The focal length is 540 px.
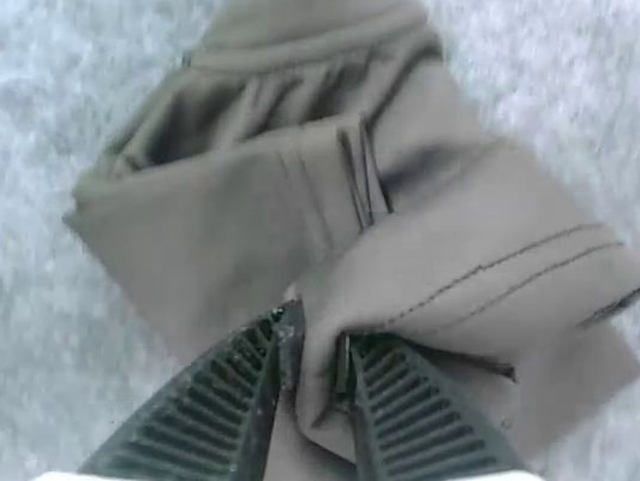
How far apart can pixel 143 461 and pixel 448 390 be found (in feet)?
0.173

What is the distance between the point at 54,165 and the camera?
18.7cm

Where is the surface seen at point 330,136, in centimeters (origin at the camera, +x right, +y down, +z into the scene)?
(0.3, -3.0, 15.4)

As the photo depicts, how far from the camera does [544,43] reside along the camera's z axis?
18.3cm

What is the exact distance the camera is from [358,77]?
16.0 centimetres

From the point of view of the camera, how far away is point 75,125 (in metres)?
0.185

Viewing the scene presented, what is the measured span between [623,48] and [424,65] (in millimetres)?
79

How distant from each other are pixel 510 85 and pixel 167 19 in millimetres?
118

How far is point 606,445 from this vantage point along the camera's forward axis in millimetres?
215

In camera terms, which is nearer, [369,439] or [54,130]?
[369,439]

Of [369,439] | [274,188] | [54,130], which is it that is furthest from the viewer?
[54,130]

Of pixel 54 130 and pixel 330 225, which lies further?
pixel 54 130

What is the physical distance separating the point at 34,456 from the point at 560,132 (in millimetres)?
225

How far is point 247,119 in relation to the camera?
0.158 metres

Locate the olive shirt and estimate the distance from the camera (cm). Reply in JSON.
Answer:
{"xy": [322, 208], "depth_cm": 16.1}

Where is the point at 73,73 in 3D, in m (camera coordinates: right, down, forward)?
(-0.080, -0.054, 0.182)

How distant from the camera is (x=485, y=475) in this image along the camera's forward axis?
0.080 metres

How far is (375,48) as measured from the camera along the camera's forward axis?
15.8 centimetres
